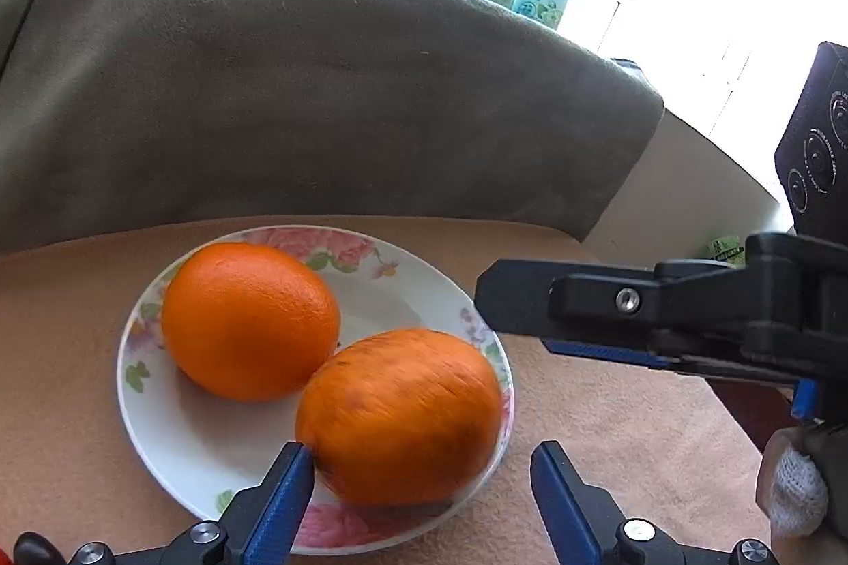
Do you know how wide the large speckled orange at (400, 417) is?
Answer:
2.6 inches
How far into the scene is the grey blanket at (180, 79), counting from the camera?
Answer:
6.0 inches
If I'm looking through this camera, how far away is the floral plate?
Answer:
5.6 inches
